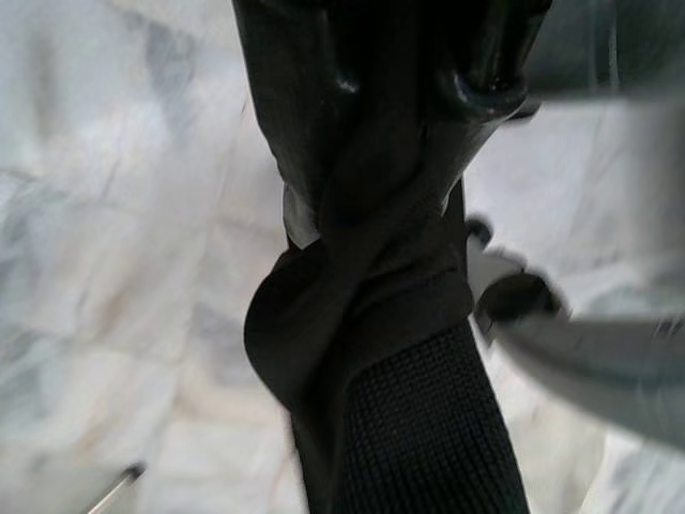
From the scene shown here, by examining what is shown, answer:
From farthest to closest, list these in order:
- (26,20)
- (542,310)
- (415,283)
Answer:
1. (26,20)
2. (542,310)
3. (415,283)

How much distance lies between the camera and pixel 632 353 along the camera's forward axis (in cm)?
29.2

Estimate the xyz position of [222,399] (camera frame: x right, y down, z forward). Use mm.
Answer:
(-242, 276, 872)

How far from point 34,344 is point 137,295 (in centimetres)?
22.2

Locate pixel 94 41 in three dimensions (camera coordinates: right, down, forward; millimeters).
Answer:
(-395, -359, 682)

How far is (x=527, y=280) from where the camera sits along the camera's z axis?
44.6 cm

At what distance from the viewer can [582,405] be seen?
32.4cm

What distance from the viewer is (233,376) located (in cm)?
86.1

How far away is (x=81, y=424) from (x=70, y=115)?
597 mm

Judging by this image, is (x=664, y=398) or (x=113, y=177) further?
(x=113, y=177)

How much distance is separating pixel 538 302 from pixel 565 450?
27.19 inches

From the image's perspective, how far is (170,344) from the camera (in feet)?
2.70

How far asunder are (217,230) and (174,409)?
0.38m

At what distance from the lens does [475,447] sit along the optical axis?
0.230 feet

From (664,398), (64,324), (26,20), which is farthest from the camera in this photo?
(64,324)

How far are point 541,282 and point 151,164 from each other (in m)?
0.64

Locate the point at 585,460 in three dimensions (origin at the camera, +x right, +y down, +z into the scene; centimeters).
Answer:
(54.5, 43.5, 94.0)

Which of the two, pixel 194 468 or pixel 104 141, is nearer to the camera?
pixel 104 141

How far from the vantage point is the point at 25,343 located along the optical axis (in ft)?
2.62

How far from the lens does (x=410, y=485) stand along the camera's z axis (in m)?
0.07

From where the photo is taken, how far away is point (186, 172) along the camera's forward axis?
0.75 m

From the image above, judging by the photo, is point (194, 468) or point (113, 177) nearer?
point (113, 177)

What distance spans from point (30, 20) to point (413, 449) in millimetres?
877
